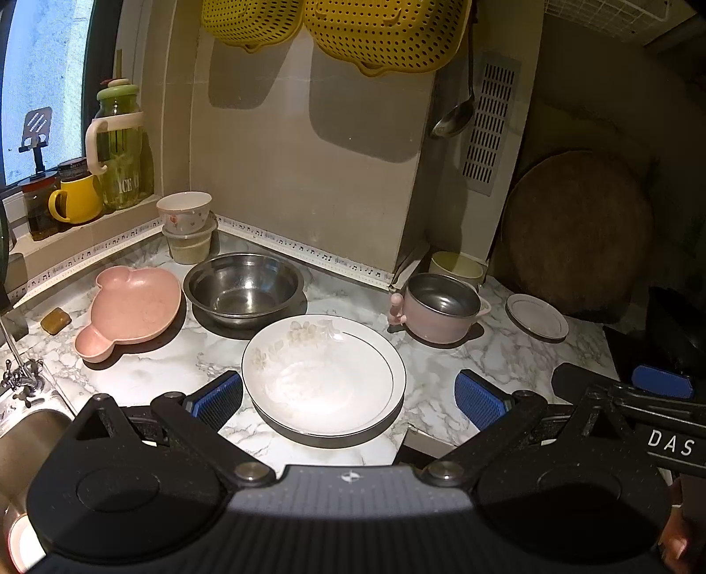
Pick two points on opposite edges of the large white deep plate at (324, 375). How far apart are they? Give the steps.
Actual size ≈ 20.2 cm
Edge pixels: (242, 365), (405, 386)
Size in pixels = √((405 - 242)² + (386 - 365)²) = 164 px
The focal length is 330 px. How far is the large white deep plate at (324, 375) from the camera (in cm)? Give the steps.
Distance from the camera = focal length × actual size / size in pixels = 330 × 20.2 / 164 = 40.6 cm
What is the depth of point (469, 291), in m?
0.549
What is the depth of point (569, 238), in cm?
59.0
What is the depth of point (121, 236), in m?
0.537
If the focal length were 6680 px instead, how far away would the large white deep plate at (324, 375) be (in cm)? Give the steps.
Distance from the camera = focal length × actual size / size in pixels = 6680 × 20.2 / 164 = 822.8 cm
